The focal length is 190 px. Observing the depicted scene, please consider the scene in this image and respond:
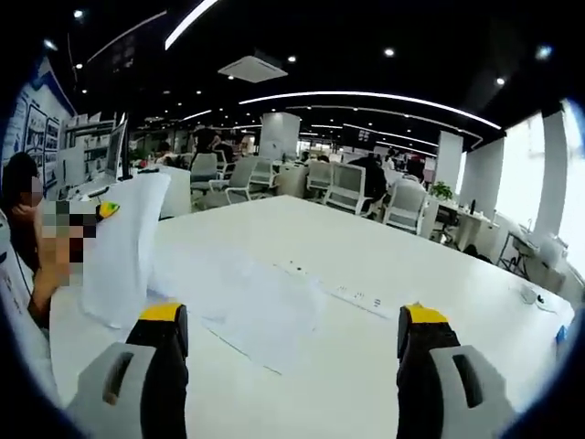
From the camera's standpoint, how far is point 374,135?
2.613 m

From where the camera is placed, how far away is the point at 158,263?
37.4 cm

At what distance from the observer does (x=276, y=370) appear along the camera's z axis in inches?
7.97

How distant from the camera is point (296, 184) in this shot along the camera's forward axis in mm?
3758

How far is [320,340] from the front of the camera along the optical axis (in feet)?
0.857

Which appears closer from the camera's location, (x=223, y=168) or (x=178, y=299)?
(x=178, y=299)

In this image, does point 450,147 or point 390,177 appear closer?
point 390,177

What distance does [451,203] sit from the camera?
7.629 ft

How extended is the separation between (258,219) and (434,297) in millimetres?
651

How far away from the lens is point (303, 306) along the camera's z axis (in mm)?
335

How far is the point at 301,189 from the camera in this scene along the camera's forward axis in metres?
3.924

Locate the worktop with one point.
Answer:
(292, 402)

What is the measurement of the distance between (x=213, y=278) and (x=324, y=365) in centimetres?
27.9

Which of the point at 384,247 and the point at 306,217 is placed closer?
the point at 384,247

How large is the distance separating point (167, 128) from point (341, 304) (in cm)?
649.0

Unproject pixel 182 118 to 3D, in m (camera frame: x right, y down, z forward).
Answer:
(-3.410, -3.201, 4.584)

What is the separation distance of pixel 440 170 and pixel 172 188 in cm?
595.5

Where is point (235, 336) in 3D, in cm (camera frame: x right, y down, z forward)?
(-8.9, 17.5, 24.9)
